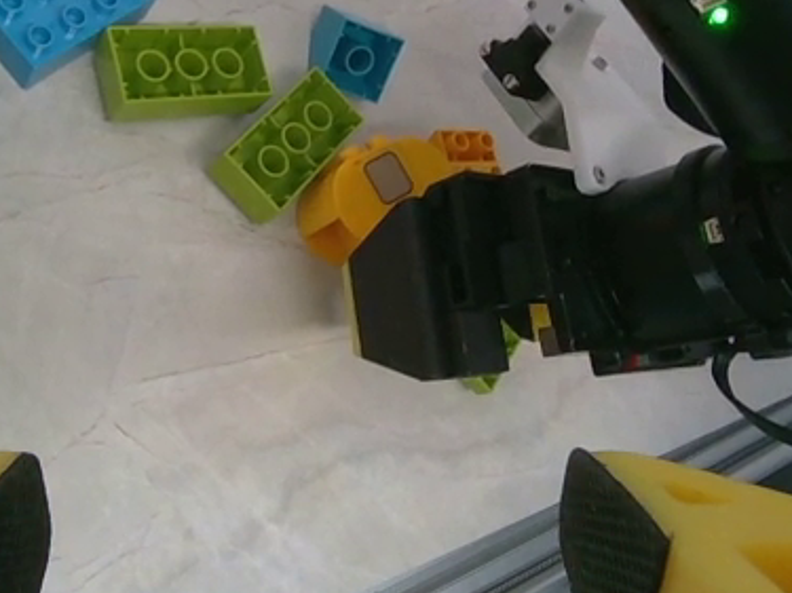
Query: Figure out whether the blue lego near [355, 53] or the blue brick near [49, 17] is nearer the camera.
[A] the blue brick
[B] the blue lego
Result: [A]
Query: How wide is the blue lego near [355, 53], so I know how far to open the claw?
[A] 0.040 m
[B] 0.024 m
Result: [A]
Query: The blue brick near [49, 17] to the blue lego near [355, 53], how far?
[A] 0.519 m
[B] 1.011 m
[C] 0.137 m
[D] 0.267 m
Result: [C]
